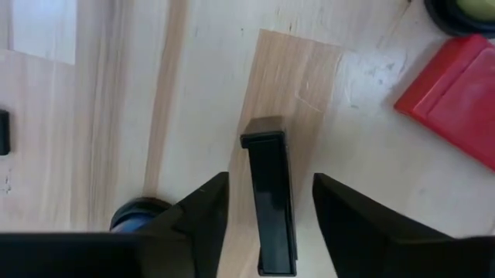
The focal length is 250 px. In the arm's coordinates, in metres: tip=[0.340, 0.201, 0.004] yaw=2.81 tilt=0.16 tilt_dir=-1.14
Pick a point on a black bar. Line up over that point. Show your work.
Black bar: pixel (269, 202)
Going straight down, the gripper lands at: (271, 182)
Error right in the picture ≈ 0.000 m
Error up in the picture ≈ 0.002 m
Picture right, in the arm's axes = (cos(yaw), sin(yaw)) = (cos(2.81), sin(2.81)) = (-0.946, 0.326)
Picture up, in the arm's axes = (-sin(yaw), cos(yaw)) = (-0.326, -0.946)
Move = error right * picture right + error up * picture up = 0.000 * (-0.946, 0.326) + 0.002 * (-0.326, -0.946) = (-0.001, -0.002) m
New position = tip + move = (0.340, 0.201) + (-0.001, -0.002) = (0.339, 0.199) m
Distance to move = sqrt((-0.001)^2 + (-0.002)^2) = 0.002 m
Already lined up (within 0.02 m)? 0.002 < 0.02, so yes
